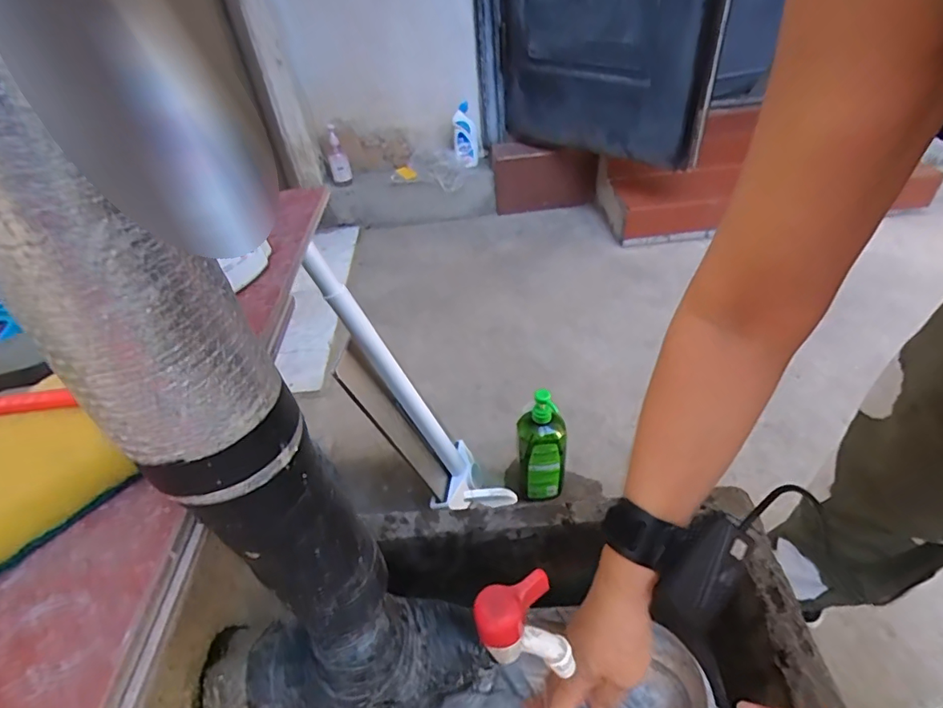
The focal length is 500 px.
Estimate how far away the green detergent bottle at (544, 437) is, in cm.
98.2
